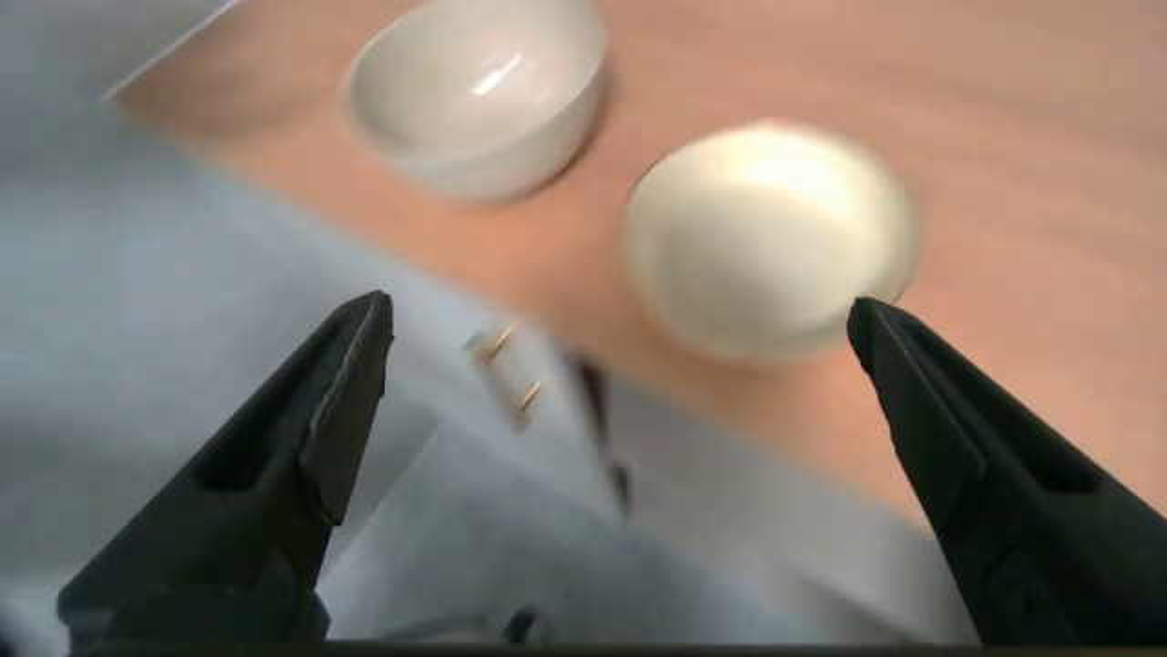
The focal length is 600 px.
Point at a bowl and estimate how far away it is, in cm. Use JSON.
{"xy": [772, 227], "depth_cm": 29.8}
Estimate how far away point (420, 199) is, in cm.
35.2
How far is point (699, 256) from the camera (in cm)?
29.9
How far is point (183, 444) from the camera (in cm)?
69.1
